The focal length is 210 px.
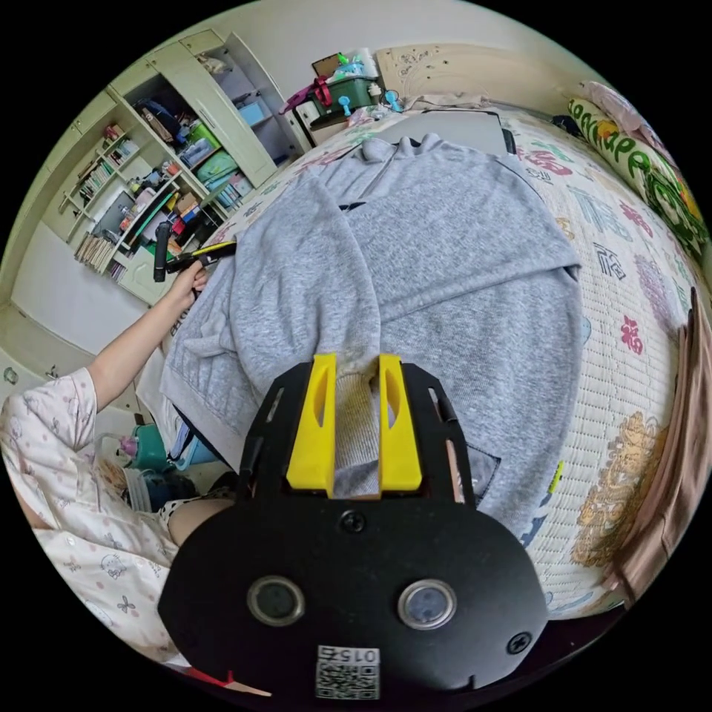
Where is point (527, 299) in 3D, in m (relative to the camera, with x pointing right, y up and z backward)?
(0.215, 0.081, -0.205)

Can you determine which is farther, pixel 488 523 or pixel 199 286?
pixel 199 286

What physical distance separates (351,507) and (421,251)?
0.994 feet

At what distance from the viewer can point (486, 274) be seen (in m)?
0.214

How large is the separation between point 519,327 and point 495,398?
0.092 m

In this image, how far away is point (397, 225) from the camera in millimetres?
295

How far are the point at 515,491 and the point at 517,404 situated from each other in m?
0.093

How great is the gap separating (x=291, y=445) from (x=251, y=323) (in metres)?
0.282

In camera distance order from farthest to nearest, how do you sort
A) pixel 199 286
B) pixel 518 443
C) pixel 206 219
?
pixel 206 219 → pixel 199 286 → pixel 518 443

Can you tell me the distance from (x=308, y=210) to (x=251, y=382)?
1.410ft

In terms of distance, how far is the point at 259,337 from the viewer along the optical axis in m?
0.288

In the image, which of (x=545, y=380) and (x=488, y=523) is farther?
(x=545, y=380)

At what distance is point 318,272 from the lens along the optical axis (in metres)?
0.308

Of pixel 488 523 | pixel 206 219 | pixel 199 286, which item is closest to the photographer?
pixel 488 523

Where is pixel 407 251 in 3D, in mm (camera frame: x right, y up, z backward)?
(72, 159, -270)

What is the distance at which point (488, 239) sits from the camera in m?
0.234

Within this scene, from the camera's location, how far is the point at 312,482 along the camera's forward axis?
0.060 meters

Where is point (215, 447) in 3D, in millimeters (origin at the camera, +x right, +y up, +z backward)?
(-259, -153, -317)

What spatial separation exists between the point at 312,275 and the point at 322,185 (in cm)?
40.4

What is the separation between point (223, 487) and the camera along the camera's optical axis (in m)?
0.583

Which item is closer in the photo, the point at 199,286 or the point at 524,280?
the point at 524,280

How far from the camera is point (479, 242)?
0.779ft

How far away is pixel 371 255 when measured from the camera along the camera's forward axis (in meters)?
0.291
